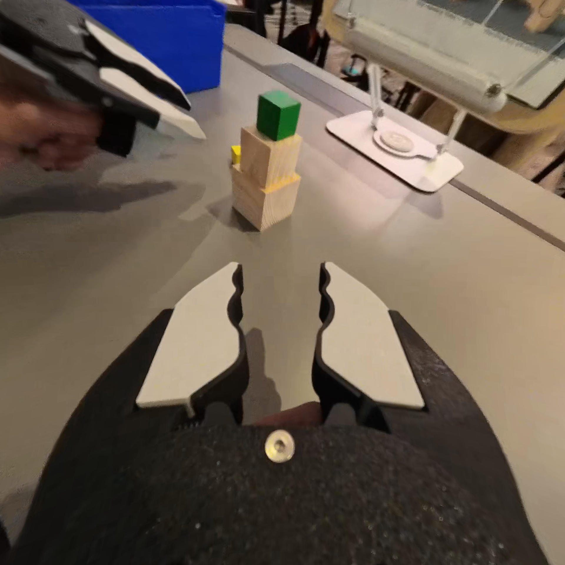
front-most of the point at (x=421, y=401), the point at (x=288, y=43)	the point at (x=421, y=401)
front-most of the point at (x=292, y=14), the point at (x=532, y=353)	the point at (x=532, y=353)
front-most of the point at (x=119, y=148), the point at (x=215, y=395)	the point at (x=215, y=395)
depth reading for the point at (x=193, y=502)	42 mm
measured distance the point at (x=532, y=353) to the point at (x=421, y=401)	277 mm
